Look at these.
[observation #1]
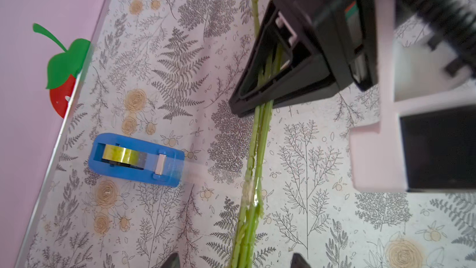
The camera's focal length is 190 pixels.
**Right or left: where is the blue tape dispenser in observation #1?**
Left

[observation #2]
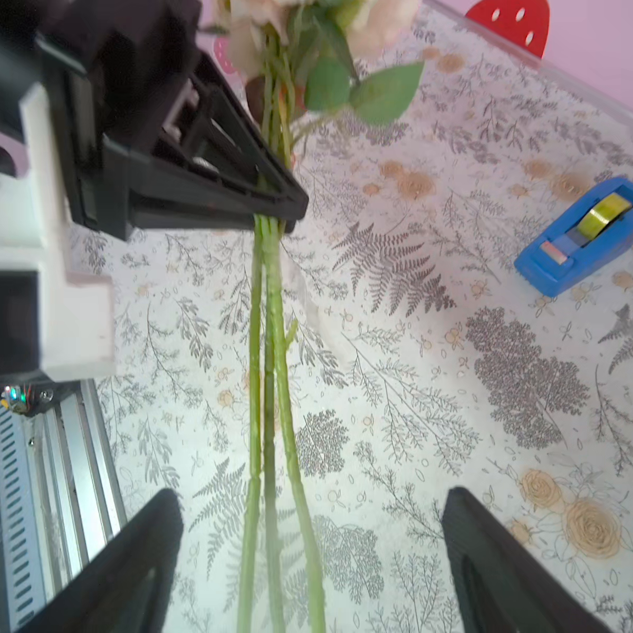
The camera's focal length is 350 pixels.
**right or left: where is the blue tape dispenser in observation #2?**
Right

